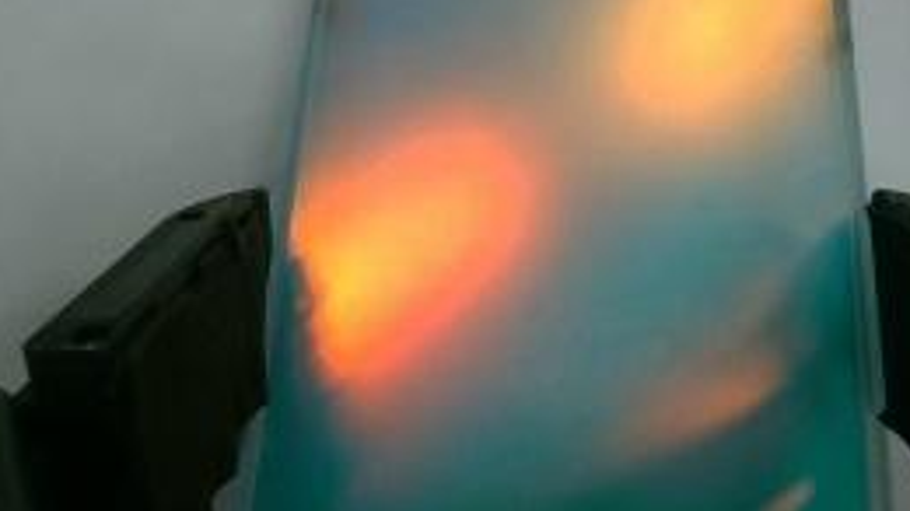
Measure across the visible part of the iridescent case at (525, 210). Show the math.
Physical size ~ 6.6 cm
Endpoints: (292, 210), (855, 210)
Size in pixels = 855 - 292 = 563 px
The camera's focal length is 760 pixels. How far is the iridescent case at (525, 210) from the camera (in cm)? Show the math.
Depth = focal length * physical size / size in pixels = 760 * 6.6 / 563 = 8.9 cm
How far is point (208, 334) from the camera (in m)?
0.07
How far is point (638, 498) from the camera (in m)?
0.08
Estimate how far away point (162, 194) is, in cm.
10.9
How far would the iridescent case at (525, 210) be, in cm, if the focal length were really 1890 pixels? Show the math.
Depth = focal length * physical size / size in pixels = 1890 * 6.6 / 563 = 22.2 cm
